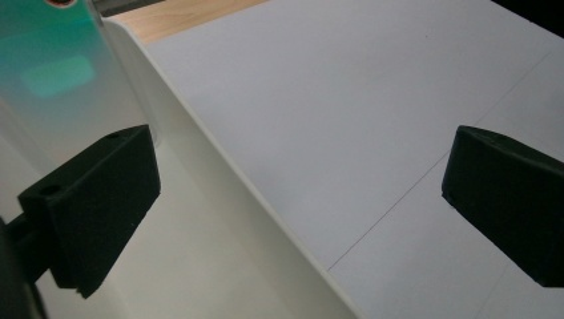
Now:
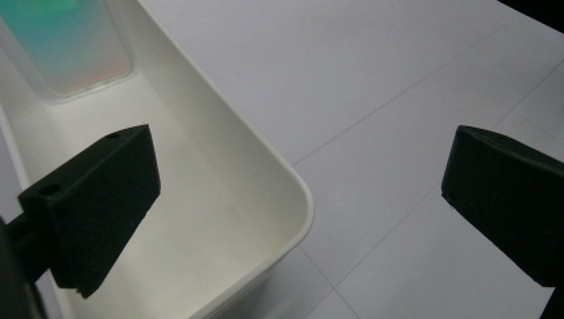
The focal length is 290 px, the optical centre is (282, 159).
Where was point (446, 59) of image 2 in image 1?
[491, 100]
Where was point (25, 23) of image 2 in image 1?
[36, 103]
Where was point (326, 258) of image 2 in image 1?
out of view
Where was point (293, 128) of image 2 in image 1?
[338, 201]
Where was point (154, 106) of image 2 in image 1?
[183, 184]
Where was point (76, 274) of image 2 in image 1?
on the gripper
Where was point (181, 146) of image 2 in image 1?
[217, 236]
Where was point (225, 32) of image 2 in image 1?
[251, 79]
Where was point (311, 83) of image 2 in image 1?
[352, 140]
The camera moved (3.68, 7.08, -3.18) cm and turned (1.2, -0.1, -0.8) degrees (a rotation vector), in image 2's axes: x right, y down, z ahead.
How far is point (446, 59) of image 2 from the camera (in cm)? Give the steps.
In image 1: (491, 100)
Lens distortion: small
Without the rotation = (491, 100) rotated by (-1.2, 0.1, 0.8) degrees = (492, 109)
Disparity in y = 109 - 59 = 50 px
Pixels from centre = 109 - 159 = -50 px
Depth = (focal length * move down - pixels from centre * move ahead) / disparity = (290 * 7.08 - (-50) * (-3.18)) / 50 = (2053.2 - 159) / 50 = 1894.2 / 50 = 37.9 cm
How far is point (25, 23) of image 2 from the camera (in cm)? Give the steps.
In image 1: (36, 103)
Lens distortion: small
Without the rotation = (36, 103) rotated by (-1.2, 0.1, 0.8) degrees = (39, 106)
Disparity in y = 106 - 23 = 83 px
Pixels from centre = 106 - 159 = -53 px
Depth = (focal length * move down - pixels from centre * move ahead) / disparity = (290 * 7.08 - (-53) * (-3.18)) / 83 = (2053.2 - 168.54) / 83 = 1884.66 / 83 = 22.7 cm
